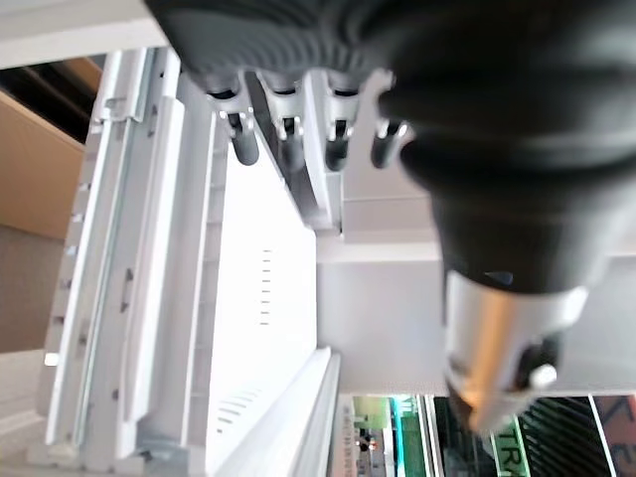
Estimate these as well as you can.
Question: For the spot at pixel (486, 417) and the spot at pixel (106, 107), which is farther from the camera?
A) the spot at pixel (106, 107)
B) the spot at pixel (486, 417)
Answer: A)

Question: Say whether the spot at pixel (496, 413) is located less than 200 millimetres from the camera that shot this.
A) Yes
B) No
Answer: A)

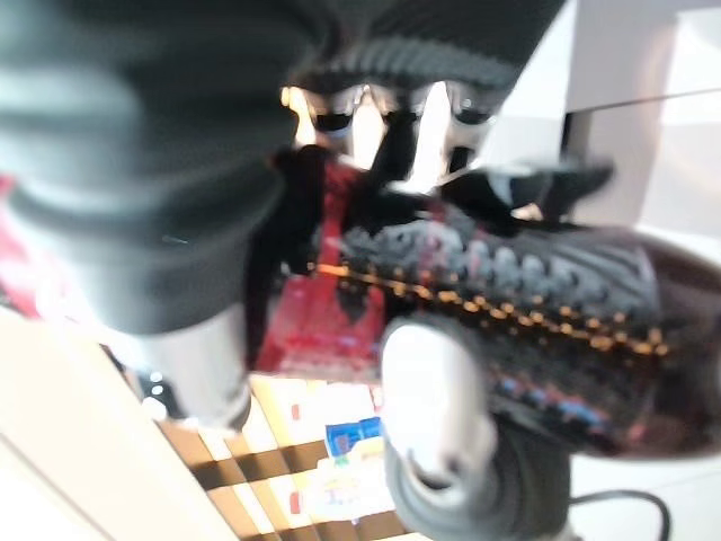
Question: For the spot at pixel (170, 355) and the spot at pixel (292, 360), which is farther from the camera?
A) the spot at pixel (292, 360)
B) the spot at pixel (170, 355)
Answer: A)

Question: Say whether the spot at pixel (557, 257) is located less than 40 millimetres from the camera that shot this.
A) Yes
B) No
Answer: B)

